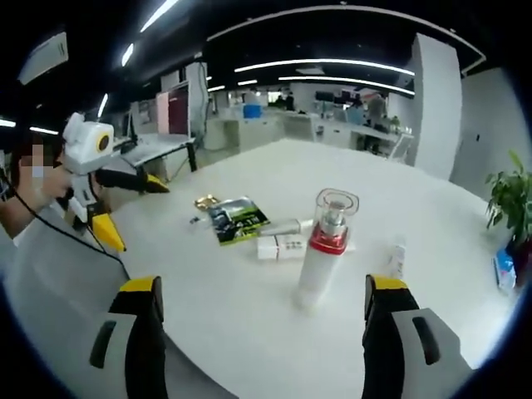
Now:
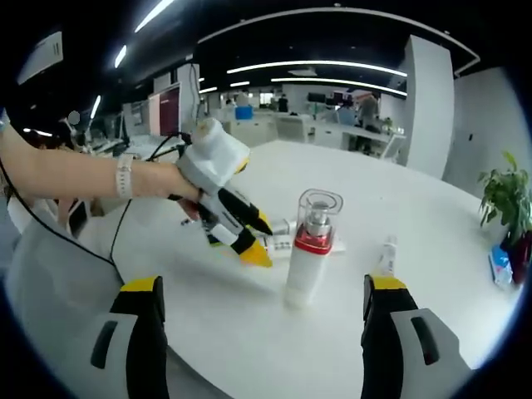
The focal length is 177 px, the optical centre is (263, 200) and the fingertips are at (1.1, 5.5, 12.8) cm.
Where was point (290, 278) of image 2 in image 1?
[302, 278]
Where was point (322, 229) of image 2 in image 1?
[338, 229]
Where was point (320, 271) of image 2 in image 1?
[334, 271]
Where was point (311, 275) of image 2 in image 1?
[324, 275]
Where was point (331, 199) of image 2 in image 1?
[347, 199]
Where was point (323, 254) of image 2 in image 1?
[338, 254]
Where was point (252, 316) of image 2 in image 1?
[261, 315]
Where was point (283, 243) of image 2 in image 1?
[294, 243]
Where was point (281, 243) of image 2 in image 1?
[292, 242]
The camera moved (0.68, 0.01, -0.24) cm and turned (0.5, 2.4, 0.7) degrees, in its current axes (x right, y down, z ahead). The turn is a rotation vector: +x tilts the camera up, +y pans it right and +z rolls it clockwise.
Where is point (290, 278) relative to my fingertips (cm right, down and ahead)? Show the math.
Match in image 1: (302, 278)
Lens distortion: small
Without the rotation = (302, 278) rotated by (-0.5, -2.4, -0.7) degrees = (295, 279)
Disparity in x = 295 − 290 = 5 px, too small to triangulate
Estimated depth ≈ 19.4 cm
Right of the camera ≈ 3.3 cm
Down from the camera ≈ 9.3 cm
From the fingertips = (right, down, depth) − fingertips = (3.3, 9.3, 19.4) − (1.1, 5.5, 12.8) = (2.2, 3.8, 6.6) cm
If I closed now, would that point be between the fingertips? no
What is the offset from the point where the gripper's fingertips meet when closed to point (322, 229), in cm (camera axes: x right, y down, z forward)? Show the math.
Match in image 1: (338, 229)
Lens distortion: small
Without the rotation = (338, 229) rotated by (-0.5, -2.4, -0.7) degrees = (330, 229)
Disparity in x = 330 − 322 = 8 px, too small to triangulate
Estimated depth ≈ 15.4 cm
Right of the camera ≈ 5.5 cm
Down from the camera ≈ 2.7 cm
From the fingertips = (right, down, depth) − fingertips = (5.5, 2.7, 15.4) − (1.1, 5.5, 12.8) = (4.4, -2.8, 2.6) cm
If I closed now, would that point be between the fingertips? no
